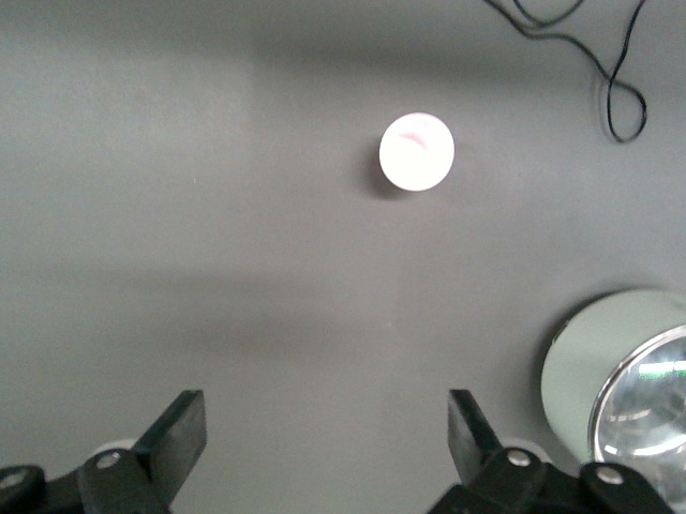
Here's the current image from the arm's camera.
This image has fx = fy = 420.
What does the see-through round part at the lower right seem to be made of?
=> Glass or clear plastic
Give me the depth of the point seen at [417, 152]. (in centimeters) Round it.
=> The point seen at [417, 152] sits about 50 centimeters away.
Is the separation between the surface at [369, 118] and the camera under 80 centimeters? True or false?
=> true
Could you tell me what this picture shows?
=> A black two-fingered gripper is over a grey surface with a small white round object, a looping black cord, and a pale-green round container with a clear, shiny top.
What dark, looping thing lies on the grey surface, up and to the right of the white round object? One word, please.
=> Cord
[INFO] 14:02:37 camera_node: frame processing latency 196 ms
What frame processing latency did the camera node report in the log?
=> The camera node reported a latency of 196 ms.
